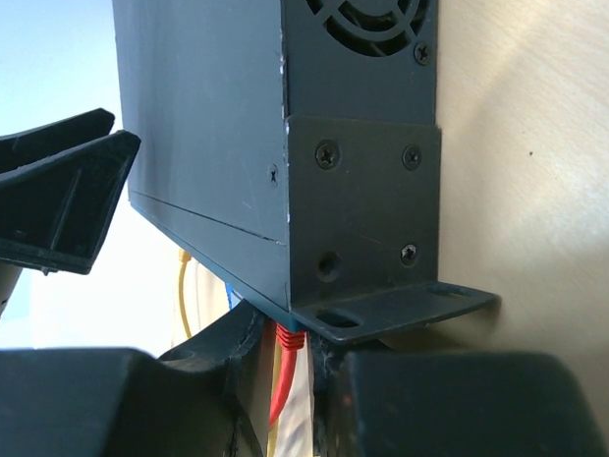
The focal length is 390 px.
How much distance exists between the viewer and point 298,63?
0.077 m

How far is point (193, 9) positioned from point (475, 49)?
9.5 centimetres

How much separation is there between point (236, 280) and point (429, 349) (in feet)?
0.189

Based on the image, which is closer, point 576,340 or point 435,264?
point 576,340

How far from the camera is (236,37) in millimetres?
96

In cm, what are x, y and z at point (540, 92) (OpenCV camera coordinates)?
(4.6, -2.6, 7.4)

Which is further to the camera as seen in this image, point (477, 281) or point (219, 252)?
point (219, 252)

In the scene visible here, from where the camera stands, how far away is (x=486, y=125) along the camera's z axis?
85 mm

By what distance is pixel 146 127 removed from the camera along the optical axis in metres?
0.247

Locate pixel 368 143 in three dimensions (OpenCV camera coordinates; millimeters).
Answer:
(14, -19, 86)

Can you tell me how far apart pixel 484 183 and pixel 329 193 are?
3.6 centimetres

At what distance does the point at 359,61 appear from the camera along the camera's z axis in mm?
84

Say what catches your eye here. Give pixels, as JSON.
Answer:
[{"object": "red plug", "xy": [292, 334]}]

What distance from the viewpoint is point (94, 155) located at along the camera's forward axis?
21.9cm

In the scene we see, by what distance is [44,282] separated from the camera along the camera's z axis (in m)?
0.416

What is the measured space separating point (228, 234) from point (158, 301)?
0.411m

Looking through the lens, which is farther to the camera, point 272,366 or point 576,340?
point 272,366

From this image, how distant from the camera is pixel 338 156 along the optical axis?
83 mm
